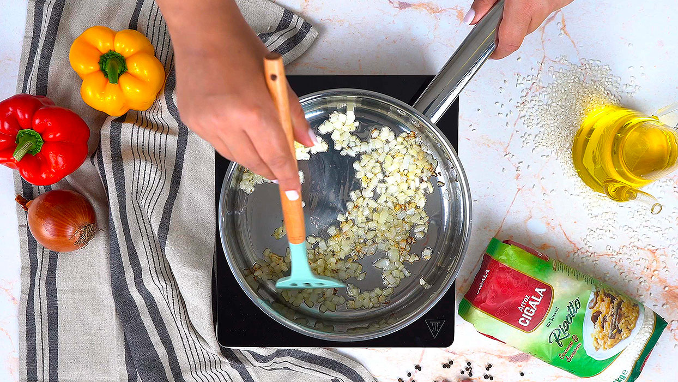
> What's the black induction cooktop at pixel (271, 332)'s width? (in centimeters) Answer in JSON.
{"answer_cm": 30.3}
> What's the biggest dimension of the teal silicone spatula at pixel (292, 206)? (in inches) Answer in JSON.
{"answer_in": 8.8}
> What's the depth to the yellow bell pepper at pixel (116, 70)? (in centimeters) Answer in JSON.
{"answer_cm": 73.5}
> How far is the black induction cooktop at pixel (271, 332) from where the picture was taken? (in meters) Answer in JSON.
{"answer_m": 0.732}
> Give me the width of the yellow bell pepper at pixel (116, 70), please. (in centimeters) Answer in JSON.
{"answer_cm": 10.3}
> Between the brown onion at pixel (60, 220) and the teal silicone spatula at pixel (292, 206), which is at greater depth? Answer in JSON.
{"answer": "brown onion"}
